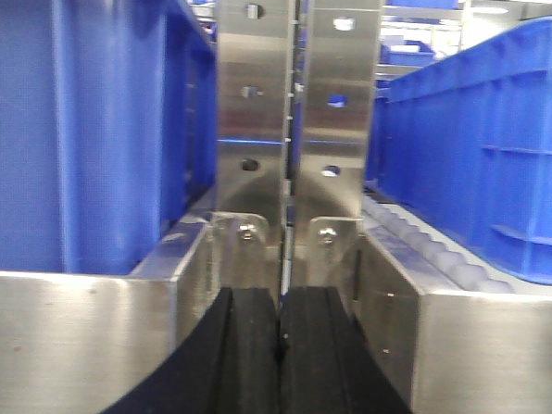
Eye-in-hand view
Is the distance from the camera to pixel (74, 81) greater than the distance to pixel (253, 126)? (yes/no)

No.

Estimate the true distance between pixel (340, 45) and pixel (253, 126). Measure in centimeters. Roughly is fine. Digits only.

7

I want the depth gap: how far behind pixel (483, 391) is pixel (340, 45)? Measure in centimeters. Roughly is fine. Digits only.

7

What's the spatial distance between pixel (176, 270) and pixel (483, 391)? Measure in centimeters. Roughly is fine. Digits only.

15

